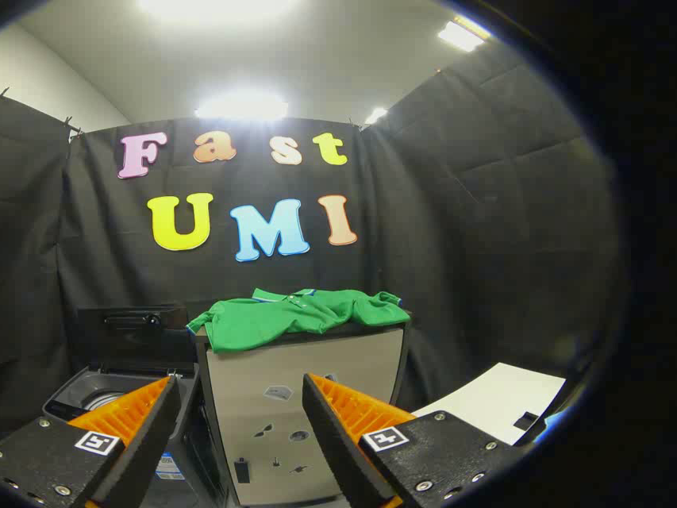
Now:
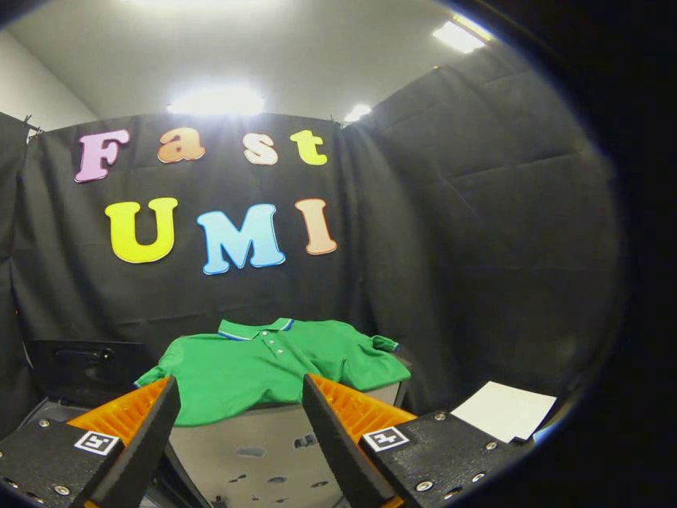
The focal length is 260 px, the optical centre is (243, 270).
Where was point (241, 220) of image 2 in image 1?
[270, 213]
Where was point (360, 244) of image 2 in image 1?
[378, 236]
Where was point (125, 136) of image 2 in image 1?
[163, 138]
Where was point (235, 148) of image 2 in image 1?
[263, 149]
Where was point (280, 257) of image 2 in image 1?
[305, 246]
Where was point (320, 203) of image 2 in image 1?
[341, 199]
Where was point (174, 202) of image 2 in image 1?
[209, 196]
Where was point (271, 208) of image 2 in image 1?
[296, 203]
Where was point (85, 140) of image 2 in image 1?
[126, 140]
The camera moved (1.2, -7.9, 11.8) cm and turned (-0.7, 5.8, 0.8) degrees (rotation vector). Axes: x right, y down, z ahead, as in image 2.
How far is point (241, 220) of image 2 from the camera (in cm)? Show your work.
Match in image 1: (270, 213)
Lens distortion: too large to triangulate
Depth by eye ≈ 110.2 cm
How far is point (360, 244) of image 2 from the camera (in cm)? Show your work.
Match in image 1: (378, 236)
Lens distortion: too large to triangulate
Depth by eye ≈ 113.7 cm
